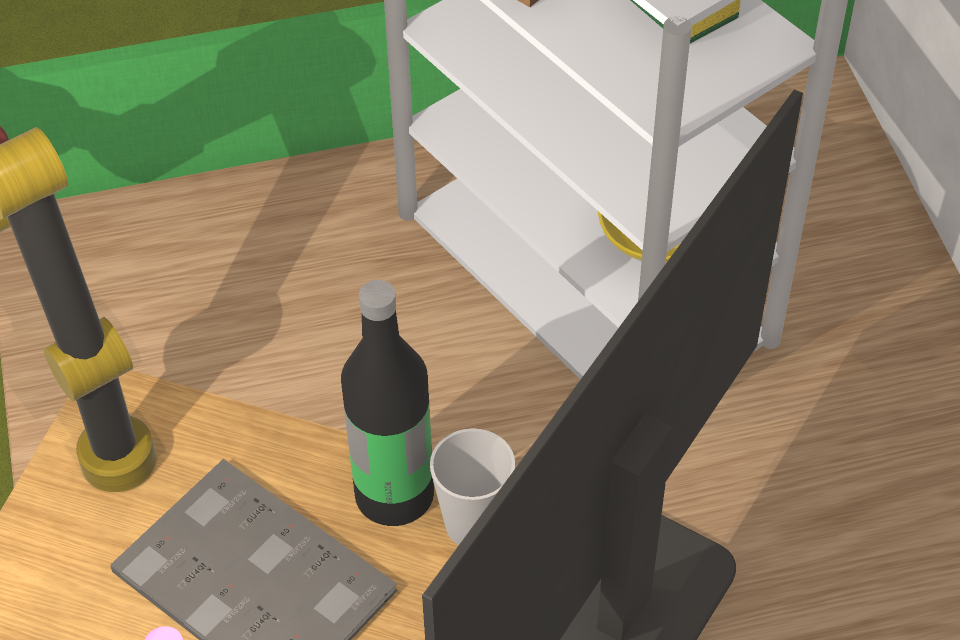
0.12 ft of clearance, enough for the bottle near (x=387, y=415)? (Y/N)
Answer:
N
